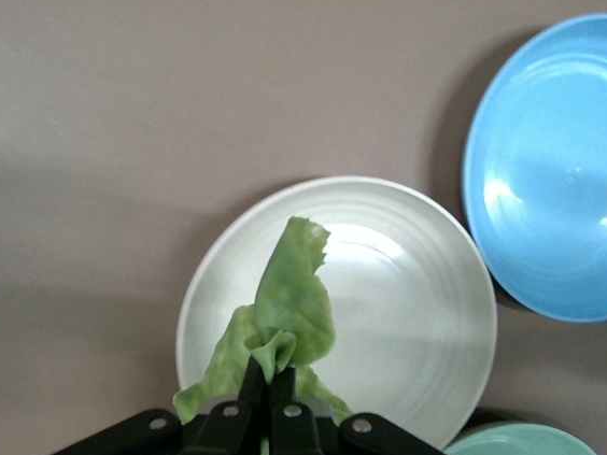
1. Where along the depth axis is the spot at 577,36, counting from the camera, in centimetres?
Approx. 26.6 cm.
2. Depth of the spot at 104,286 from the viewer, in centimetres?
Approx. 23.6 cm.
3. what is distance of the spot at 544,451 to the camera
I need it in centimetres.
Approx. 30.0 cm.
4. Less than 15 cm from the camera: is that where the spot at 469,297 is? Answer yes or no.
No.
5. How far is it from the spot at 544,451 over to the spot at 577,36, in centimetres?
Approx. 28.6 cm.
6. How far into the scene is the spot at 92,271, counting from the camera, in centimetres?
Approx. 23.4 cm.
